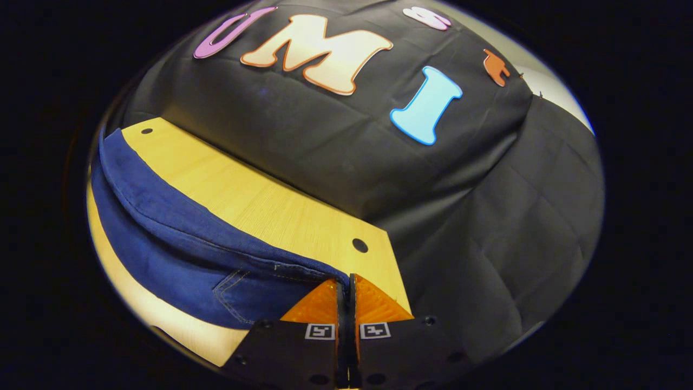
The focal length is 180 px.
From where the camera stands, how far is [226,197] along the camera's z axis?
0.309 metres

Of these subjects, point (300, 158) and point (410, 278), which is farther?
point (410, 278)

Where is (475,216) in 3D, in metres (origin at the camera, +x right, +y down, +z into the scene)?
(0.517, 0.078, 0.555)

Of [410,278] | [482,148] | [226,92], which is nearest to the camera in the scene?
[226,92]

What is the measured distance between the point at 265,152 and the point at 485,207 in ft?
2.618

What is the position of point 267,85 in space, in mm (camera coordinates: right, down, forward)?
(-197, -317, 300)

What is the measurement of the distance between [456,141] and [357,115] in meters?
0.319

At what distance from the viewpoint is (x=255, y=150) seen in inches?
15.73

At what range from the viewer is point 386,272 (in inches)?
16.95

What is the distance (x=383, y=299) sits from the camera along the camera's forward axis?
0.313 ft

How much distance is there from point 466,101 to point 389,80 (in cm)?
27.2

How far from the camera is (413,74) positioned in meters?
0.312

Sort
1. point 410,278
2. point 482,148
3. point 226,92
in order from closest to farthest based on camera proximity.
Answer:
point 226,92 → point 482,148 → point 410,278

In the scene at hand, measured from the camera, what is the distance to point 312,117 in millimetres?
366

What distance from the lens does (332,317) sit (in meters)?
0.074

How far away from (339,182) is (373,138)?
0.167 metres

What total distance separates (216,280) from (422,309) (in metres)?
0.763

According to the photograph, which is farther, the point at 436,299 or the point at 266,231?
the point at 436,299

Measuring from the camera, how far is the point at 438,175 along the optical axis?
511 mm

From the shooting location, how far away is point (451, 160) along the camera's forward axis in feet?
1.560

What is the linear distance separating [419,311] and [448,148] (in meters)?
0.740

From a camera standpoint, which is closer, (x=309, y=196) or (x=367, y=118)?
(x=367, y=118)

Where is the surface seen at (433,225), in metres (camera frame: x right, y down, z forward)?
(0.368, 0.124, 0.663)
